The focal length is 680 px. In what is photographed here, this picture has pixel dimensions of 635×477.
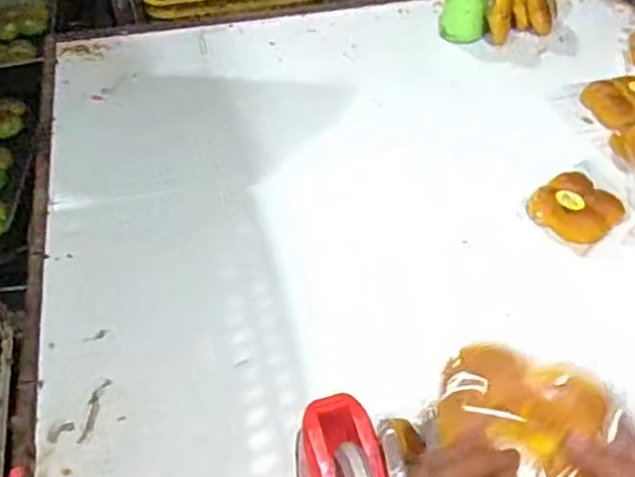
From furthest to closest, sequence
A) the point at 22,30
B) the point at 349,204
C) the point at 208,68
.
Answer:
1. the point at 22,30
2. the point at 208,68
3. the point at 349,204

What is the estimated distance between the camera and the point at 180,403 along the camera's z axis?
0.780 metres

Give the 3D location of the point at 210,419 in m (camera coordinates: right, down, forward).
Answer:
(-0.120, 0.203, 0.762)

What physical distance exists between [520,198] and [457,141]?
0.673 feet

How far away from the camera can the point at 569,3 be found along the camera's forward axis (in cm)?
145.8

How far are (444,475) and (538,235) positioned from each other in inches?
24.19

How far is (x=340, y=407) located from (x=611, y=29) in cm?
109.8

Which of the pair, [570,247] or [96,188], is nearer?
[570,247]

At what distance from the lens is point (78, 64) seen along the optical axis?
4.237 feet

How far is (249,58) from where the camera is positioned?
1.334 meters

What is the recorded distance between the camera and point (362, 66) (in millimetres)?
1327

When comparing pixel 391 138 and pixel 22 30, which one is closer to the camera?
pixel 391 138

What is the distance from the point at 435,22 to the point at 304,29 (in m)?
0.277

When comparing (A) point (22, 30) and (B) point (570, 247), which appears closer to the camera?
(B) point (570, 247)

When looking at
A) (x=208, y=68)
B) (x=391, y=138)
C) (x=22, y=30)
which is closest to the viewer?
(x=391, y=138)

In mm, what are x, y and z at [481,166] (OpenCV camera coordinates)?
(267, -117, 1101)

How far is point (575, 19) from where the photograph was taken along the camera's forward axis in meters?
1.405

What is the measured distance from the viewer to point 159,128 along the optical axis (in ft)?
3.891

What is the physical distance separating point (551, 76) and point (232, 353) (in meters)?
0.834

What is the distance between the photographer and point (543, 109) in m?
1.203

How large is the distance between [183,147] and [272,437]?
22.14 inches

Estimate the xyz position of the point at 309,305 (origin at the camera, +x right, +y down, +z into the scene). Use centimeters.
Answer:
(-1.0, 8.7, 87.2)

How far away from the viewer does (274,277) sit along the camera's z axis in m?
0.903
